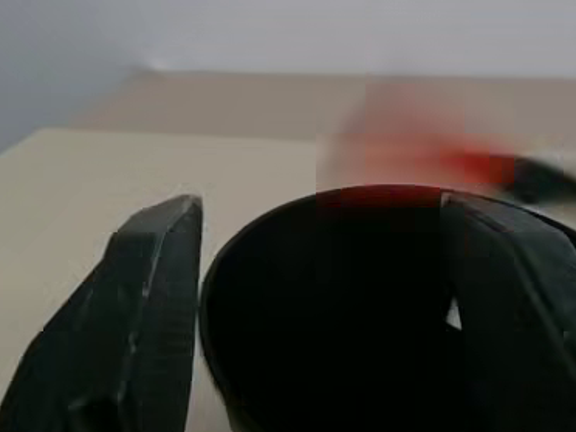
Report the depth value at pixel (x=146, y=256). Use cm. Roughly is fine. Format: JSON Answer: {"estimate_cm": 7}
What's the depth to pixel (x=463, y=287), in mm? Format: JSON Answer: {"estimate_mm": 93}
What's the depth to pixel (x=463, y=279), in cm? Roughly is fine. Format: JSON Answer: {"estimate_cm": 9}
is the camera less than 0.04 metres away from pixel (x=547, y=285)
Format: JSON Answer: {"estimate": false}
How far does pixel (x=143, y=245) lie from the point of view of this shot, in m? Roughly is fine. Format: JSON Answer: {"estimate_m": 0.08}
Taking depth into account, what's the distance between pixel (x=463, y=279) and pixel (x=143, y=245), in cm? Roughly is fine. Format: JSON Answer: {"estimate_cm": 5}
